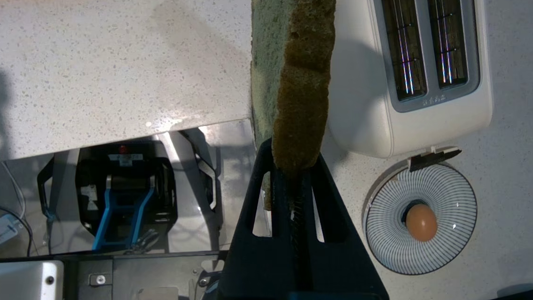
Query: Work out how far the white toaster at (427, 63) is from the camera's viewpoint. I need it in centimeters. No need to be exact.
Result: 27 centimeters.
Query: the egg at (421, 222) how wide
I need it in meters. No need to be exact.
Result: 0.05 meters.
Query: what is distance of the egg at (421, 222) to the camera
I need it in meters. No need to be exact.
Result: 0.47 meters.
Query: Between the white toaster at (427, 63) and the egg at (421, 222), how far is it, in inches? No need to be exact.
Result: 11 inches.
